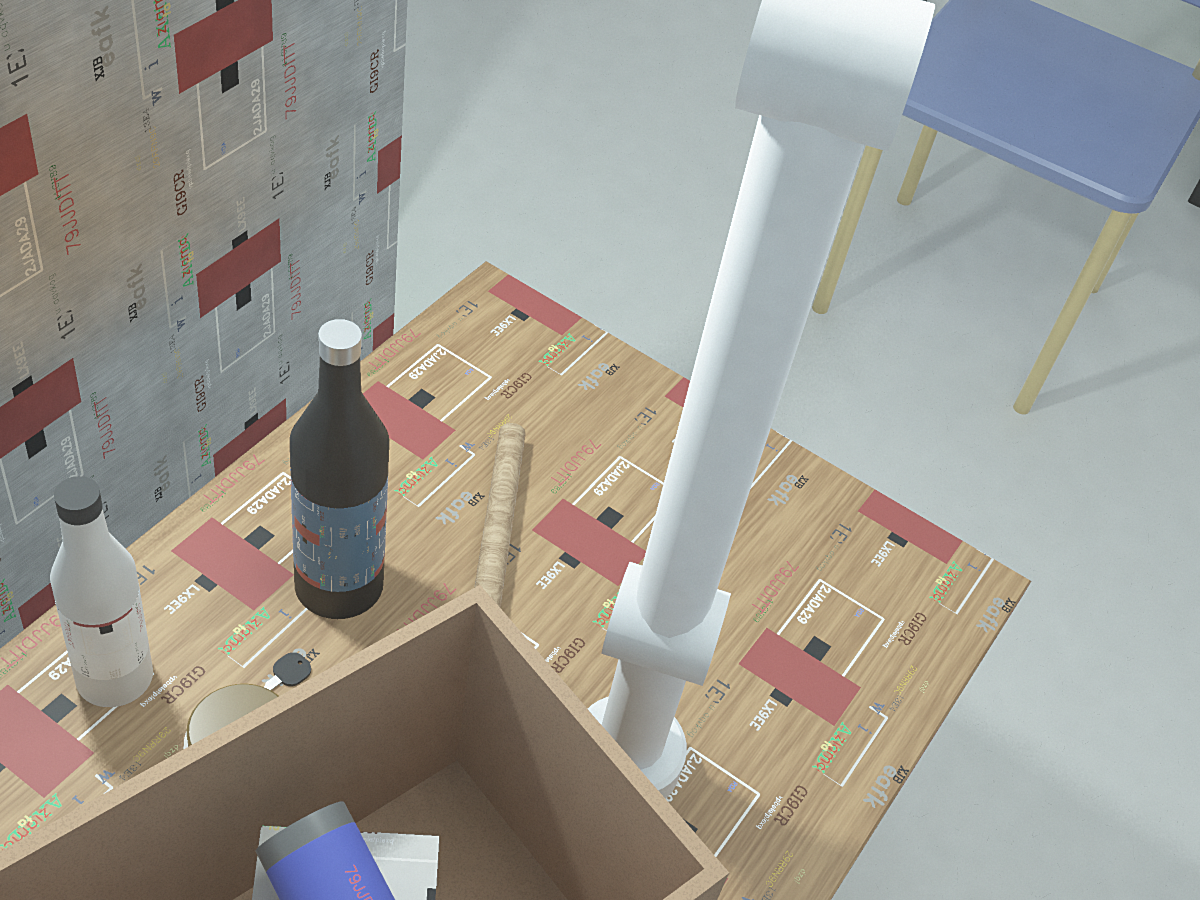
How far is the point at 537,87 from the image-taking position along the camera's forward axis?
2877 mm

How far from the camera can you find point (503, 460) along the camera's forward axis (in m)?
1.35

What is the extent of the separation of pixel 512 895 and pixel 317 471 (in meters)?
0.35

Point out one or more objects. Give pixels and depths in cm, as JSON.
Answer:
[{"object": "key", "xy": [289, 671], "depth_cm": 120.4}]

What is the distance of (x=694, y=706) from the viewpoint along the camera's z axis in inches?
48.74

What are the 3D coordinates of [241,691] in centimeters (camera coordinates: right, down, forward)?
(-25.7, 17.3, 105.5)

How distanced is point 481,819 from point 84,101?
2.075 ft

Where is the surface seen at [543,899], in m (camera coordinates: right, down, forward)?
(-0.042, 0.337, 1.105)

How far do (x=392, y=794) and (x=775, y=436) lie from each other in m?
0.54

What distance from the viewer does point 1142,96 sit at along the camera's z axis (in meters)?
2.29

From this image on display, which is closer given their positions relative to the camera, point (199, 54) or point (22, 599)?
point (199, 54)

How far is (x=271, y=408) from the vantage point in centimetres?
161.4

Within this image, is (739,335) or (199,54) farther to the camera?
(199,54)

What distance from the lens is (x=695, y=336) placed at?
247.3 cm

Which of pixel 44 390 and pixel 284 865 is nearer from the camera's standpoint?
pixel 284 865

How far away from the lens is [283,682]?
1.20 metres

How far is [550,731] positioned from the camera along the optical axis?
39.44 inches

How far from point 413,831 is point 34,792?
11.25 inches
